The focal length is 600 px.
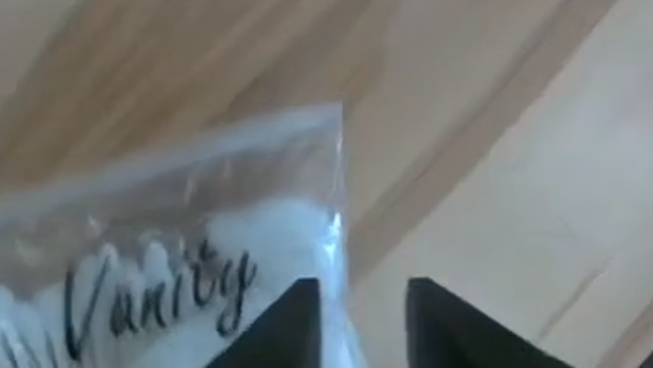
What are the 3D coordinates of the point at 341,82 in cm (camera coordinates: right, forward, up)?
(0.4, 14.8, 2.5)

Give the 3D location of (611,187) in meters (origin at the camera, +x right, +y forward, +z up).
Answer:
(0.093, 0.197, -0.001)

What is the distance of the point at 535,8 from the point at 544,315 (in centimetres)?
10.0

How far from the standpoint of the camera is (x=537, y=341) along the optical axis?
20.3cm

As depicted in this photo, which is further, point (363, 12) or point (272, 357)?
point (363, 12)

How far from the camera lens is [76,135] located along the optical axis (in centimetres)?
12.7

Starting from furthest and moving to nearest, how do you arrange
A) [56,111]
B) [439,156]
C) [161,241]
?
[439,156], [161,241], [56,111]

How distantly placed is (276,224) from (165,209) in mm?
28

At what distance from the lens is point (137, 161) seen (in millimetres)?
134

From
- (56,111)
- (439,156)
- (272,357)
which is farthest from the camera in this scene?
(439,156)

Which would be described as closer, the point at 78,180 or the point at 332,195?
the point at 78,180

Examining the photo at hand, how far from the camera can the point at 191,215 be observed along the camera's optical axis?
0.14m

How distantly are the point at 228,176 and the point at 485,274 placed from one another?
0.09 m

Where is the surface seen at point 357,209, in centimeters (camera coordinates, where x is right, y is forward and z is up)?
(0.8, 16.0, -0.7)

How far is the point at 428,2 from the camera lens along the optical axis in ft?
0.50

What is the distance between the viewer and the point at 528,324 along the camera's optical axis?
0.20 meters

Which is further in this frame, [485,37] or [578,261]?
[578,261]

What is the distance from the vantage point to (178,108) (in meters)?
0.13

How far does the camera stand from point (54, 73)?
122 mm

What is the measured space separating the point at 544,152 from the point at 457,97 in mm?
38

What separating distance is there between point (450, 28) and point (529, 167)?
51 millimetres

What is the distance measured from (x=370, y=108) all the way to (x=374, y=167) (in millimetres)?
16

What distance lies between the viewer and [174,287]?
5.90 inches
